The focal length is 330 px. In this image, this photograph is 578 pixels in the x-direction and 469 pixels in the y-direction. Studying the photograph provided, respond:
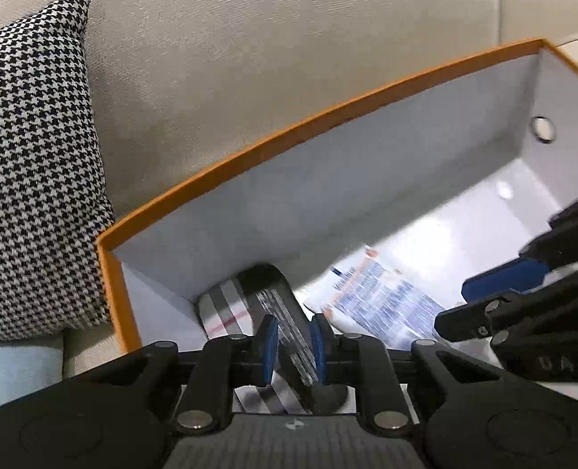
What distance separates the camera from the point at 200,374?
78 mm

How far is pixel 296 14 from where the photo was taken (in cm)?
27.2

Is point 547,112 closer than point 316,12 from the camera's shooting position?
Yes

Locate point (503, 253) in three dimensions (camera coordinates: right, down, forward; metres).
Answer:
(0.157, 0.013, 0.207)

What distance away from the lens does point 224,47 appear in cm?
27.4

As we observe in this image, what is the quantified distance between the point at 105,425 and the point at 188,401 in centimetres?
2.1

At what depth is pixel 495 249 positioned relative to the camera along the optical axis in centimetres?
21.1

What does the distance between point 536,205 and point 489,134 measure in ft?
0.250

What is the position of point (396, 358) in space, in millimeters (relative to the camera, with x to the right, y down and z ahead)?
(32, 36, 90)

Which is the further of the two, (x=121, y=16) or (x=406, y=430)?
(x=121, y=16)

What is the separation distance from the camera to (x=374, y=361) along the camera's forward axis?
3.35 inches

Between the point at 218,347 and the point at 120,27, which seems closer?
the point at 218,347

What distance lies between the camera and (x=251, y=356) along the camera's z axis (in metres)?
0.097

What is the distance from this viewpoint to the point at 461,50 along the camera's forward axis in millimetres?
351

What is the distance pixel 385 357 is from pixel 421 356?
0.011 metres

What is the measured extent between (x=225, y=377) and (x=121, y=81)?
0.953ft

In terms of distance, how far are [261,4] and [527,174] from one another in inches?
11.17

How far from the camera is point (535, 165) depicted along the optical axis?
231mm

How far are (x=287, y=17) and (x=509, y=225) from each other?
10.66 inches

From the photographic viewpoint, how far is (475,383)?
0.064 metres

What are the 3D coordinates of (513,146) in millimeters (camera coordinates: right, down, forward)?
(206, -83, 248)

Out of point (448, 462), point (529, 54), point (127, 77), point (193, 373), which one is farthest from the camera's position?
point (127, 77)

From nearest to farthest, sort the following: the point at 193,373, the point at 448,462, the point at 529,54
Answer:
1. the point at 448,462
2. the point at 193,373
3. the point at 529,54
